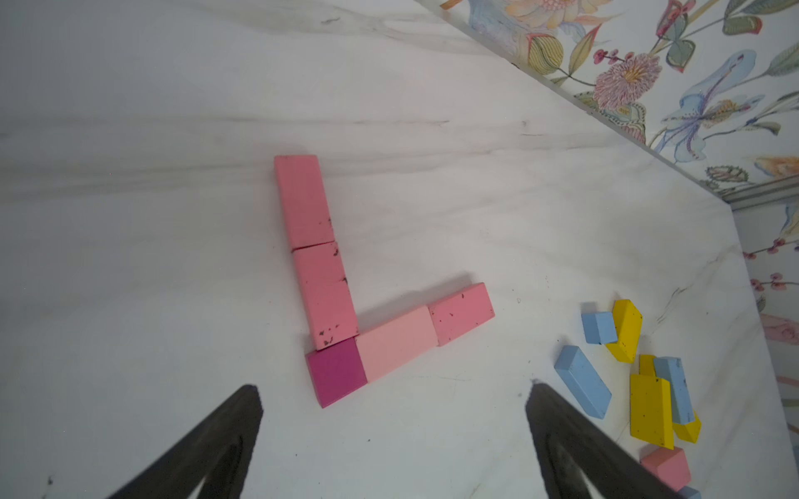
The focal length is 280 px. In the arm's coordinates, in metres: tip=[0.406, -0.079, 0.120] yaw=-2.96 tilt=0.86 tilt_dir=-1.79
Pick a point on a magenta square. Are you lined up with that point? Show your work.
Magenta square: pixel (337, 371)
Going straight down, the gripper lands at: (337, 373)
Gap right in the picture ≈ -0.001 m
Gap up in the picture ≈ 0.001 m
Picture right, in the arm's axes = (cos(yaw), sin(yaw)) = (cos(-2.96), sin(-2.96)) = (-0.984, -0.181)
Picture up, in the arm's axes = (-sin(yaw), cos(yaw)) = (0.181, -0.984)
Move = gap right · picture right + gap up · picture up = -0.001 · (-0.984, -0.181) + 0.001 · (0.181, -0.984) = (0.001, -0.001) m
Target = tip + move = (0.406, -0.079) + (0.001, -0.001) = (0.407, -0.080) m
Distance to move = √(0.001² + (-0.001)²) = 0.001 m
Lined up (within 0.02 m)? 0.001 < 0.02, so yes
